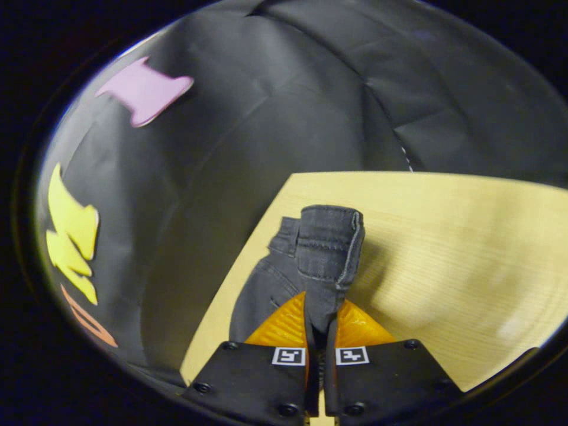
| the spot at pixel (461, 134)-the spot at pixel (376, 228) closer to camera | spot at pixel (376, 228) |
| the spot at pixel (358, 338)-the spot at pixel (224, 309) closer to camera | spot at pixel (358, 338) |
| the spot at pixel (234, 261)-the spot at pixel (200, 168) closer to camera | spot at pixel (200, 168) |
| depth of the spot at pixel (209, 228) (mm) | 414 |
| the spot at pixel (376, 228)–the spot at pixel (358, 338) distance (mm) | 129 |
